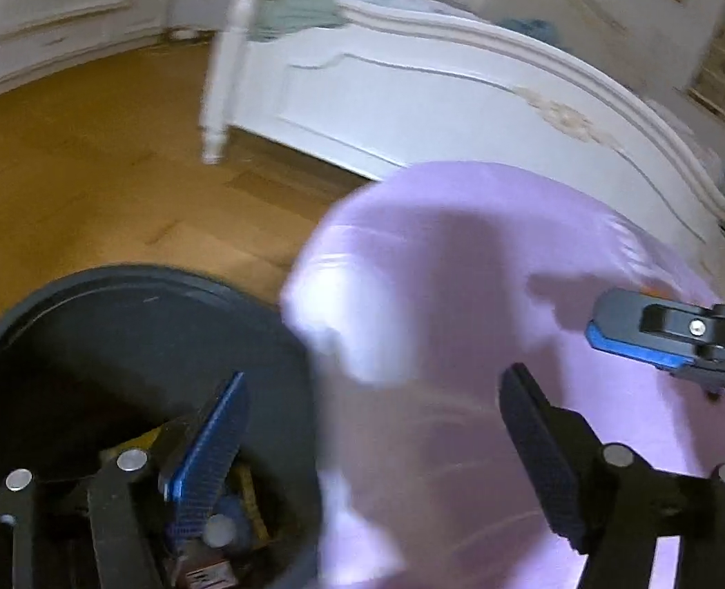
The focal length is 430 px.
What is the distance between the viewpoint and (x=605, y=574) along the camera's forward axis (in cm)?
4.8

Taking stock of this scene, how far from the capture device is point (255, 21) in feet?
3.186

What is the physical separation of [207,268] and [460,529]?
90.7 centimetres

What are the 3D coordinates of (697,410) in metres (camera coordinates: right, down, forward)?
(0.261, 0.097, 0.250)

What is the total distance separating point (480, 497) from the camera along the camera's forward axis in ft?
0.490

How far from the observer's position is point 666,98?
224.6 centimetres

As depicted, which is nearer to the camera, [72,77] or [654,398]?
[654,398]

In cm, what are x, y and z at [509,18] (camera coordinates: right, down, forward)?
(98.9, -185.0, 231.7)

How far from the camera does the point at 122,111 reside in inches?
51.70

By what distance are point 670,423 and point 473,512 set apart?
19.6 centimetres

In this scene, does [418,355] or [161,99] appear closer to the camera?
[418,355]

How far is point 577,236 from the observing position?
0.377 m

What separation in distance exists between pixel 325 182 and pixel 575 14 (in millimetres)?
2336

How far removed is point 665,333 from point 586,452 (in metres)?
0.074

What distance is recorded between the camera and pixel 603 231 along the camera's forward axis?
0.414 meters

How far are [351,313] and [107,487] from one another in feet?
0.478

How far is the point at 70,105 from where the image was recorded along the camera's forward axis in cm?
123.7

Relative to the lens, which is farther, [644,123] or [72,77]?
[72,77]

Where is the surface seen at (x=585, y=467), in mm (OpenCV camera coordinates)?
(47, 38, 77)

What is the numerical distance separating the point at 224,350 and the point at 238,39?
3.269 feet

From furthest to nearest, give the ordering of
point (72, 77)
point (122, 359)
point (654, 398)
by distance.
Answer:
point (72, 77) → point (122, 359) → point (654, 398)

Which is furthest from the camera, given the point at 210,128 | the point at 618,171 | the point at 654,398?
the point at 210,128

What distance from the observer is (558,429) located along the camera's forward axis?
0.291 feet
